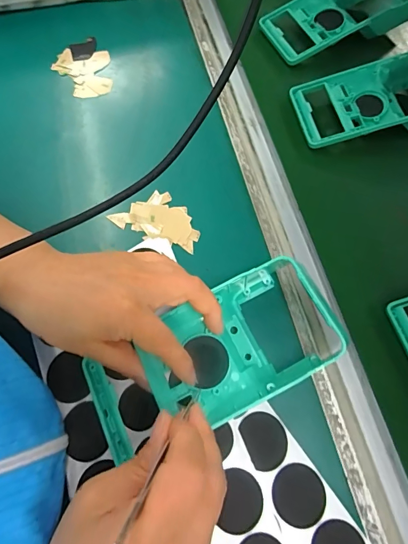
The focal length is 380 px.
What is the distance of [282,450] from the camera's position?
289mm

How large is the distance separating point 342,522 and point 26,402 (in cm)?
21.4

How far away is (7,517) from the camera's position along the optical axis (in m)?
0.22

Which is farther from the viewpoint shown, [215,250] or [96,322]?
[215,250]

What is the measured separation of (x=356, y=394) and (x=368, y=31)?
42.0cm

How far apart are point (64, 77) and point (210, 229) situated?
23.8cm

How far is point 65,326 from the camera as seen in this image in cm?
24.3

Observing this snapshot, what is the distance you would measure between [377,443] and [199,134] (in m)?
0.31

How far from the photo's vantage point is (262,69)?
444 millimetres

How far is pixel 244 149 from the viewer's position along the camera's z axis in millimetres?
384

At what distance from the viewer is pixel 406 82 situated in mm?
426

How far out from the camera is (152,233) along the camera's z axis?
346 mm

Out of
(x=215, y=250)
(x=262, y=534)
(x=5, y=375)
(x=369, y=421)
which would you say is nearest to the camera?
(x=5, y=375)

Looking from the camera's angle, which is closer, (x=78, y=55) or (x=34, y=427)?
(x=34, y=427)

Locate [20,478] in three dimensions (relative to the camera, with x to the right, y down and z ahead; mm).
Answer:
(-101, 109, 227)

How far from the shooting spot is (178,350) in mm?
268

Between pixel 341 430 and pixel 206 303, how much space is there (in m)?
0.14

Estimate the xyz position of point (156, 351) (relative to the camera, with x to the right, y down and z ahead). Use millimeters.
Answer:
(-31, 48, 261)

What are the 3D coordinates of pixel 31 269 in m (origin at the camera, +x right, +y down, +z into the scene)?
(-0.113, -0.004, 0.250)

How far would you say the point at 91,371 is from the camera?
28.6 cm

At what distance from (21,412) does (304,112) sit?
1.215 feet

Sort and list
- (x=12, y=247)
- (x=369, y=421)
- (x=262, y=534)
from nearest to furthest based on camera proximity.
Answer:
(x=12, y=247), (x=262, y=534), (x=369, y=421)

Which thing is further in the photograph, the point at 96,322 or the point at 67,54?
the point at 67,54
